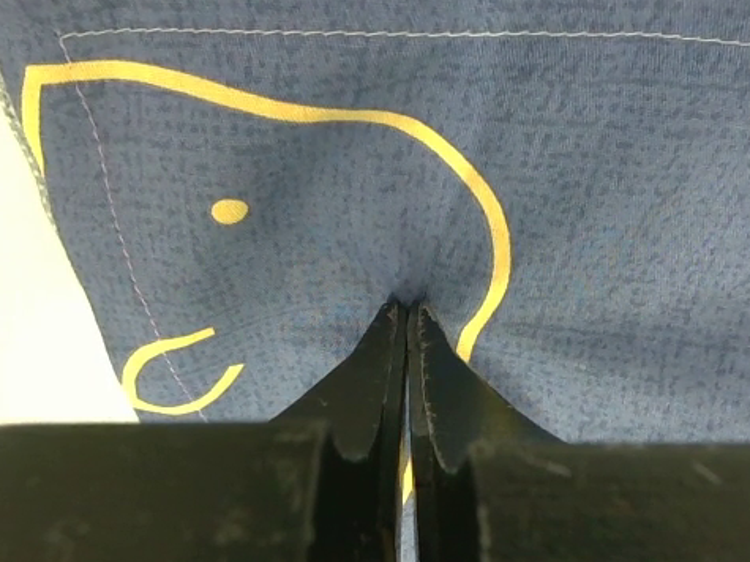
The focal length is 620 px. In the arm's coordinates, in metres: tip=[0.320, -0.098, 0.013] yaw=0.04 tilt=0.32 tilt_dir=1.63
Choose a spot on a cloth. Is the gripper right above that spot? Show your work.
Cloth: pixel (589, 122)
Going straight down, the gripper lands at: (406, 320)
Gap right in the picture ≈ 0.036 m
Gap up in the picture ≈ 0.052 m
Picture right, in the arm's axes = (cos(yaw), sin(yaw)) = (cos(0.04), sin(0.04)) = (0.999, 0.040)
Picture up, in the arm's axes = (-sin(yaw), cos(yaw)) = (-0.040, 0.999)
Move = gap right * picture right + gap up * picture up = 0.036 * (0.999, 0.040) + 0.052 * (-0.040, 0.999) = (0.034, 0.053) m
New position = tip + move = (0.320, -0.098) + (0.034, 0.053) = (0.354, -0.045) m
Length of the move = sqrt(0.034^2 + 0.053^2) = 0.063 m
Lined up (within 0.02 m)? 0.063 >= 0.02, so no
